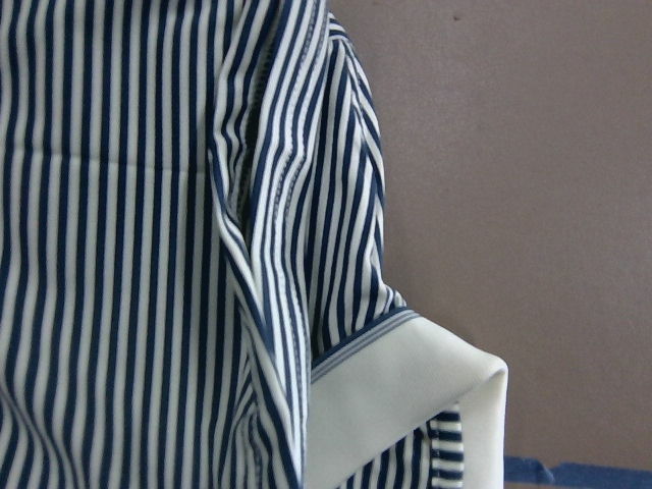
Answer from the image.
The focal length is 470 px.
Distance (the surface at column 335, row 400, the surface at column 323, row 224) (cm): 6.4
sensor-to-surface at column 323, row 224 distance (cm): 17.5
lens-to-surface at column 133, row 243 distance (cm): 16.5
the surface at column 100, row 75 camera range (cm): 16.9
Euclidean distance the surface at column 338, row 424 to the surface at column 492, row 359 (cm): 6.0
